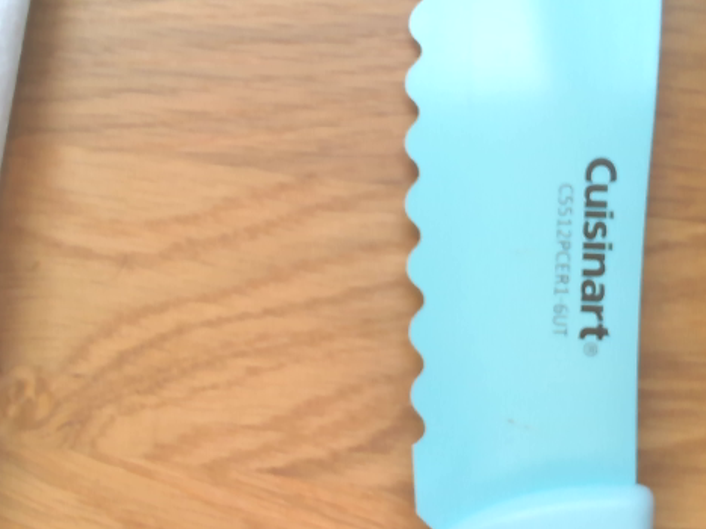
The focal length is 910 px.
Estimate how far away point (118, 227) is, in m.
0.150
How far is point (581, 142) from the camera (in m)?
0.139
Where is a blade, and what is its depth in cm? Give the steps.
Pixel: (528, 216)
Endpoints: (414, 220), (643, 224)
Span in the image = sqrt((643 - 414)^2 + (224 - 220)^2) = 229 px
Actual span: about 3.5 cm
Depth = focal length * actual span / span in the image = 910 * 3.5 / 229 = 13.9 cm
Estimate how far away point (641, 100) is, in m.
0.142
